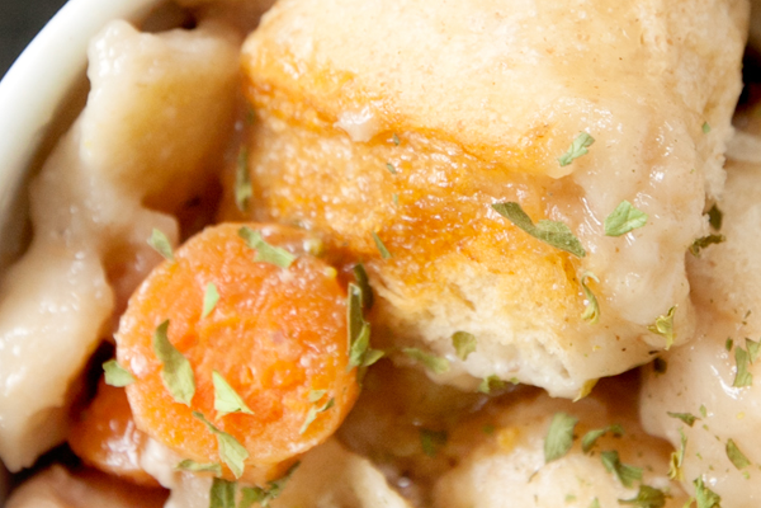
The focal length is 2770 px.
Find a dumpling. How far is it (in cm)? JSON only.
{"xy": [505, 116], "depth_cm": 22.7}
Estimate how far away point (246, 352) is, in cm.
23.4
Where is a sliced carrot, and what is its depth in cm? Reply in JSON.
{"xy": [237, 349], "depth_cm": 23.4}
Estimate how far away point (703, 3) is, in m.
0.237
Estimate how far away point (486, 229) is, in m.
0.232
